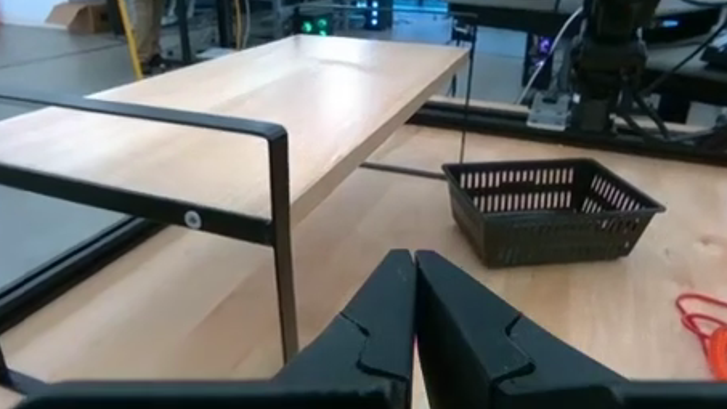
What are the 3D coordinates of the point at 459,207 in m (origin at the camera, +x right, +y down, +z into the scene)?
(0.086, 0.002, 0.465)

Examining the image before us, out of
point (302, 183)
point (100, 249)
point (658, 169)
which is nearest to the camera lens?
point (302, 183)

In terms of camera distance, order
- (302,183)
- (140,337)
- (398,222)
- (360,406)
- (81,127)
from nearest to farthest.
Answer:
(360,406) → (302,183) → (81,127) → (140,337) → (398,222)

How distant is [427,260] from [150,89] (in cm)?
30.7

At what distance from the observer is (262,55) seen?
1.538 ft

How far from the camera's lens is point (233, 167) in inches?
9.14

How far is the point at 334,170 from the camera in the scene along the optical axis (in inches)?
9.32

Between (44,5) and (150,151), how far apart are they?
214.27 inches

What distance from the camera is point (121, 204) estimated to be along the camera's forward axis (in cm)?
21.1

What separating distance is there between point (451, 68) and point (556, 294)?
0.675ft

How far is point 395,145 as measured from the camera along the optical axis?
0.695 metres

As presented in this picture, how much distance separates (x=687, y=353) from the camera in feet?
1.133

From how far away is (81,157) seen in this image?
23.7cm

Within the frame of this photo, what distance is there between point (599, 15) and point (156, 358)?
1.895 feet

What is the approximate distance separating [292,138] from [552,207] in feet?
1.101

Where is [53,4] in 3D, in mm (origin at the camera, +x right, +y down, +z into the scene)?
(-2801, -1813, 4561)

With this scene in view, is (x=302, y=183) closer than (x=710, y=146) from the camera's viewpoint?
Yes

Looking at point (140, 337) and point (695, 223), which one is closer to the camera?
point (140, 337)

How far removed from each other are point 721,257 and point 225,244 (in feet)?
1.416

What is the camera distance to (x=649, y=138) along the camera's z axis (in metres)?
0.680

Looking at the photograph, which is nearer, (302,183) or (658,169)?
(302,183)

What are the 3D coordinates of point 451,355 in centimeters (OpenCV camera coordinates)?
(1.3, 2.2, 7.7)

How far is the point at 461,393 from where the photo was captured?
7.3 centimetres
